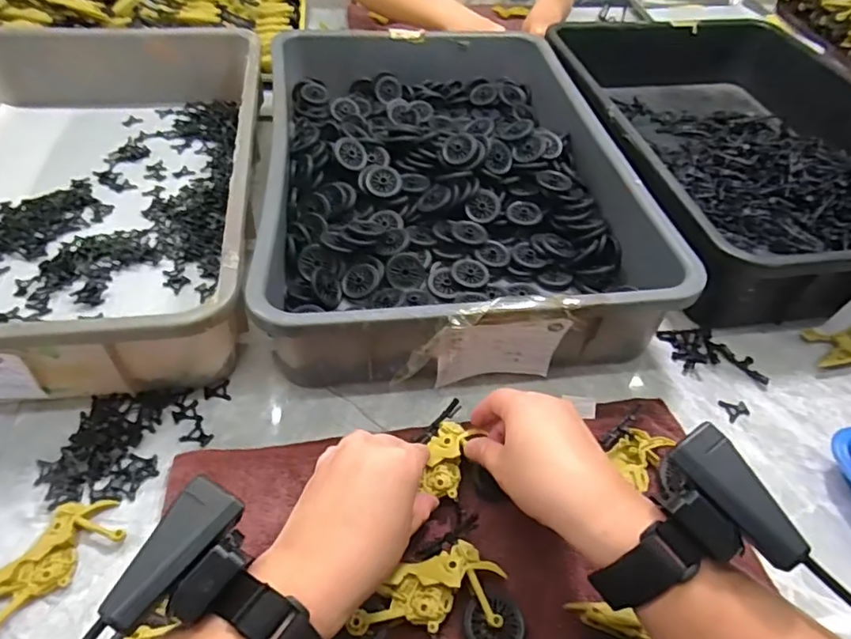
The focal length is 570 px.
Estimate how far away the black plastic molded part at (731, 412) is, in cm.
48.1
